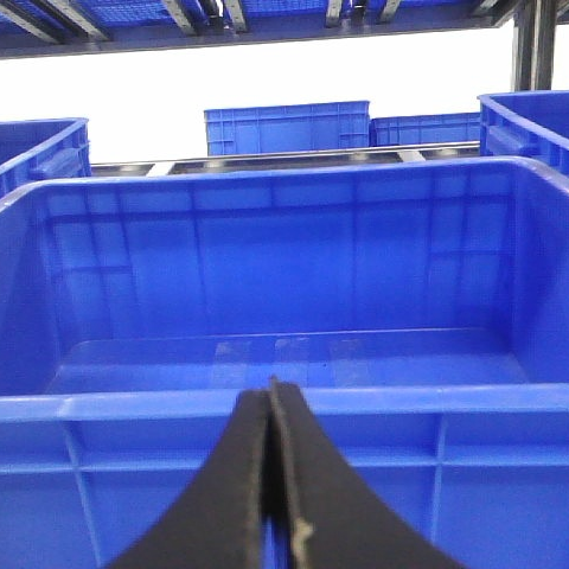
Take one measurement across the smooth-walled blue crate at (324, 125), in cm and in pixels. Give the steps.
True size: about 39.4 cm
Edges: (207, 133), (369, 123)
Size in the image = sqrt((369 - 207)^2 + (133 - 123)^2) = 162 px
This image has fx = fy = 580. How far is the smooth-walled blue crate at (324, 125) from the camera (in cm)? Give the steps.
Depth = focal length * true size / size in the image = 580 * 39.4 / 162 = 141.1 cm
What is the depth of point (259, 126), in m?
1.41
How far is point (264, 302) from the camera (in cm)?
52.7
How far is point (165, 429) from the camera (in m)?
0.21
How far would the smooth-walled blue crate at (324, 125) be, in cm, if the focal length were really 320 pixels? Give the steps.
Depth = focal length * true size / size in the image = 320 * 39.4 / 162 = 77.8 cm
